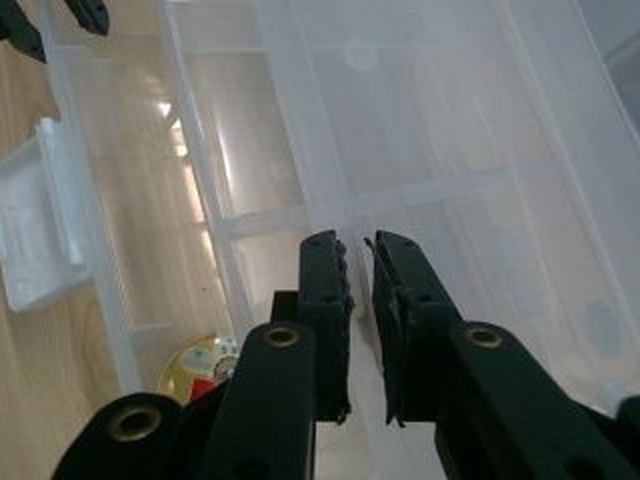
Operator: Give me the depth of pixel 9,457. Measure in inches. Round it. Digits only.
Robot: 8
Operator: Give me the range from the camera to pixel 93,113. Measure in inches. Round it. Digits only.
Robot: 11
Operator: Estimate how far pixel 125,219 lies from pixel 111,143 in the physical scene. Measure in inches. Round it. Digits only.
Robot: 2
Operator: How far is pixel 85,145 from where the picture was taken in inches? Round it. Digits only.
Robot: 7
